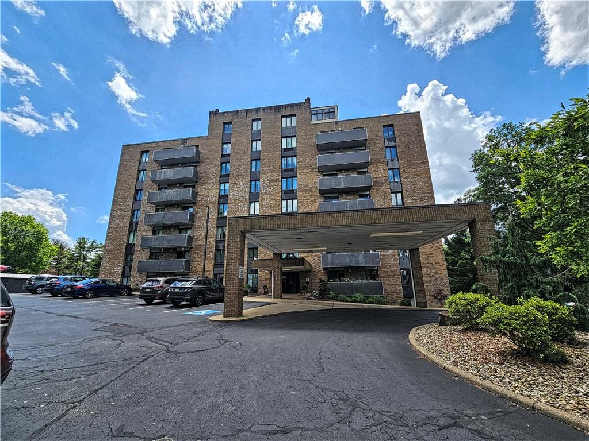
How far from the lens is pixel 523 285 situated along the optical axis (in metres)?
7.18

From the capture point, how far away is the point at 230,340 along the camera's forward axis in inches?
265

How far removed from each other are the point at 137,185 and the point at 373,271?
1194 inches

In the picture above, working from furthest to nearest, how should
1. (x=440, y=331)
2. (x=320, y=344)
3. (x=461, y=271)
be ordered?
1. (x=461, y=271)
2. (x=440, y=331)
3. (x=320, y=344)

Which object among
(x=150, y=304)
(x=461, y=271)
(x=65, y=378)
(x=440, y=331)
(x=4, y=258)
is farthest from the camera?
(x=4, y=258)

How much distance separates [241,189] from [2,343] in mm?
26067

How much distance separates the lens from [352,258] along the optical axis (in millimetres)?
22844

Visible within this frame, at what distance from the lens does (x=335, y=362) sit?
198 inches

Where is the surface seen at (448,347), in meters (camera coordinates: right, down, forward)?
(3.74, 3.10, 5.88)

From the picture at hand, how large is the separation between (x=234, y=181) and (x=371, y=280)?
1867 centimetres

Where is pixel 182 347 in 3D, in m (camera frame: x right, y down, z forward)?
(-2.81, 3.17, 6.05)

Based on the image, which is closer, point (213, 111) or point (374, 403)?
point (374, 403)

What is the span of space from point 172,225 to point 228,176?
29.1ft

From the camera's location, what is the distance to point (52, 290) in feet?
66.6

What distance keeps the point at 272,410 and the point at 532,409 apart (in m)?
3.42

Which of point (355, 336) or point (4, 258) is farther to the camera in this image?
point (4, 258)

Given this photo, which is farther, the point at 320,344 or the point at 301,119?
the point at 301,119

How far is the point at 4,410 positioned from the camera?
120 inches

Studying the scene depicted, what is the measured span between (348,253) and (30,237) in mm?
52410

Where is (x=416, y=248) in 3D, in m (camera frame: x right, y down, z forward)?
(8.78, 2.00, 17.38)

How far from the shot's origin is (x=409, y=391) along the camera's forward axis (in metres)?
3.70

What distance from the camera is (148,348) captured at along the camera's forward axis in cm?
585

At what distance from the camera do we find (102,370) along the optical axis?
446 cm
